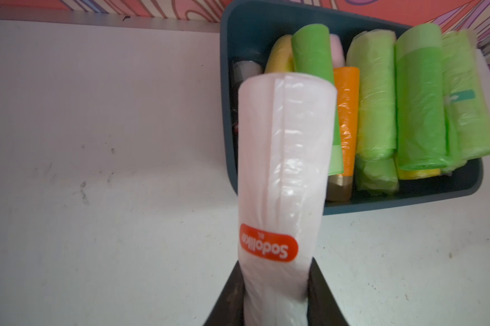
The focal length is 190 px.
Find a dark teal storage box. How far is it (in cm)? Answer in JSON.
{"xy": [256, 20], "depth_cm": 24.6}
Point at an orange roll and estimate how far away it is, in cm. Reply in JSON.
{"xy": [347, 74], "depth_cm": 21.8}
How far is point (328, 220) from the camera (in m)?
0.266
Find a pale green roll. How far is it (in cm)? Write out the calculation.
Location: (371, 51)
Opposite edges: (370, 31), (371, 159)
Size in the image = √((371 − 370)² + (159 − 31)²) = 128 px
True size ≈ 15.2 cm
Distance = focal length × true size ÷ size in the image = 190 × 15.2 ÷ 128 = 22.6 cm
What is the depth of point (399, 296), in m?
0.266
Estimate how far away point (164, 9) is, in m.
0.283
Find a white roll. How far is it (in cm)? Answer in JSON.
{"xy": [286, 102], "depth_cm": 7.1}
